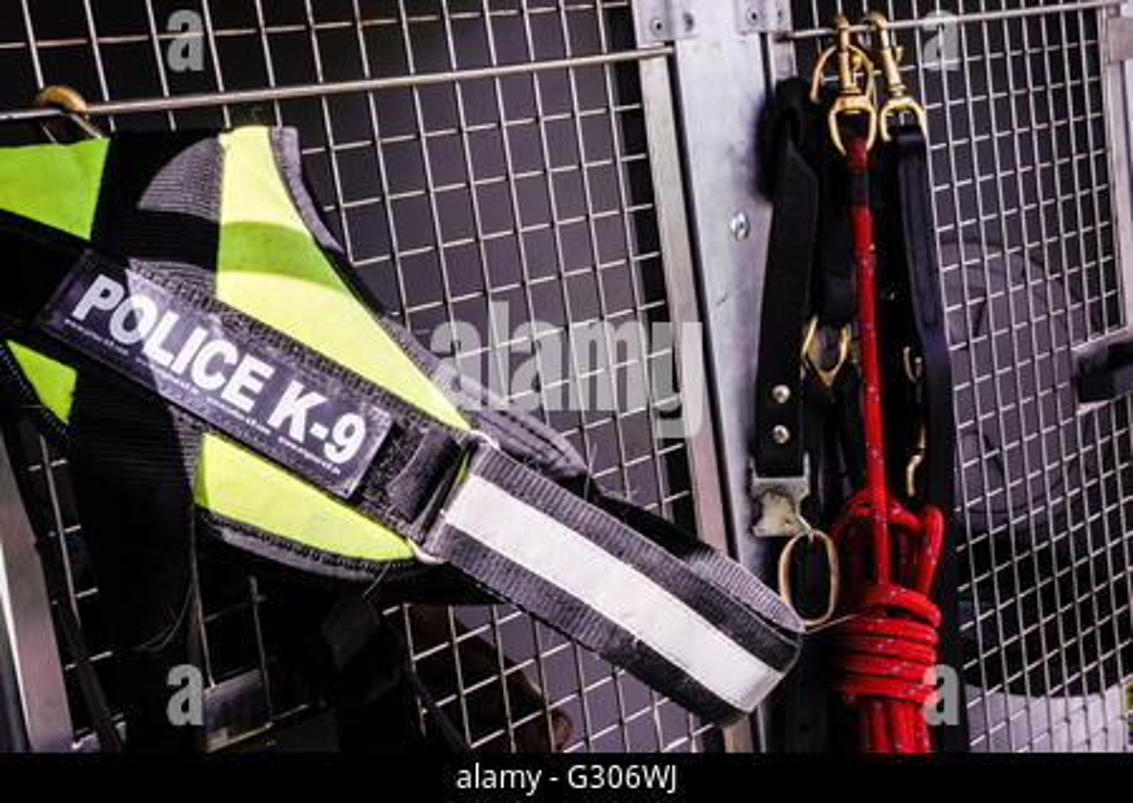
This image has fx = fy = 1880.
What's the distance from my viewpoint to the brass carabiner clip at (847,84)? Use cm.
125 centimetres

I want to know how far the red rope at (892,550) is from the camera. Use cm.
131 centimetres

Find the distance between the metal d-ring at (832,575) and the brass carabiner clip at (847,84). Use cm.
33 centimetres

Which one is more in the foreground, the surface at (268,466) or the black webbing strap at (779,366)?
The surface at (268,466)

